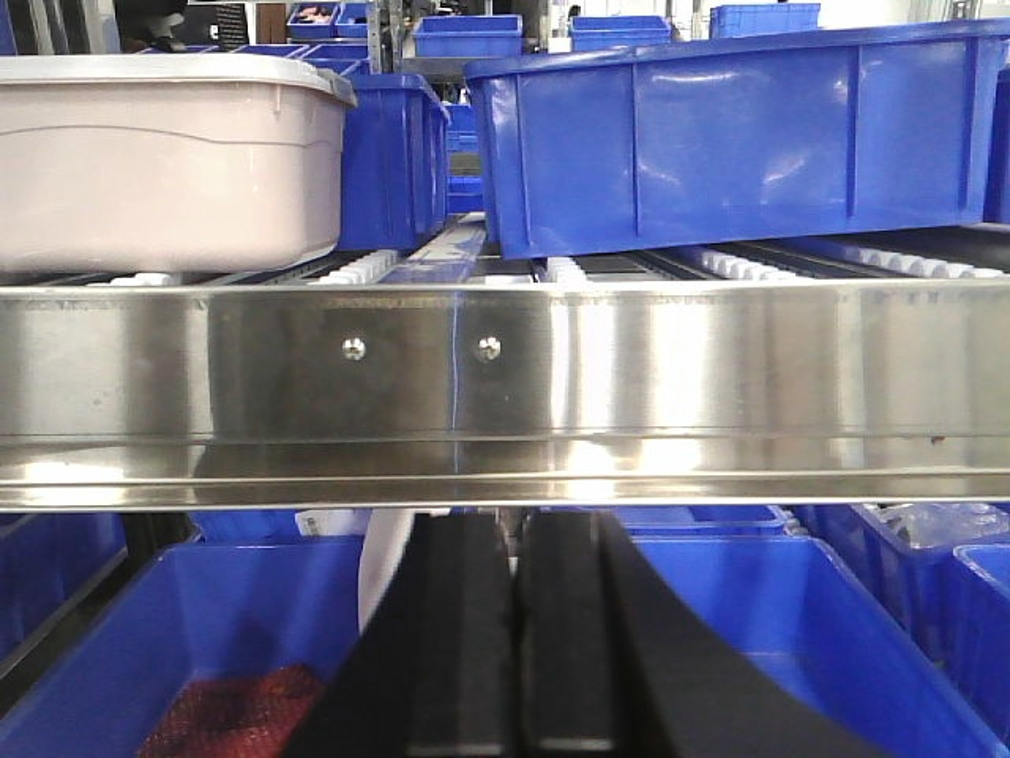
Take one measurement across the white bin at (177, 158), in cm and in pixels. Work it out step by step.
Real size ≈ 15.6 cm
Opposite edges: (177, 56), (177, 272)
Apparent size = 272 - 56 = 216 px
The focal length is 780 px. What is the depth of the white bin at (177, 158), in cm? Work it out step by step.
Distance = focal length * real size / apparent size = 780 * 15.6 / 216 = 56.3 cm
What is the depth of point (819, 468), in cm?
35.0
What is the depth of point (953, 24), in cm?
62.1
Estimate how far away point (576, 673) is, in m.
0.08
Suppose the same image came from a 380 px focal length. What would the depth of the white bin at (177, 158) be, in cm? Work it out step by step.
Distance = focal length * real size / apparent size = 380 * 15.6 / 216 = 27.4 cm
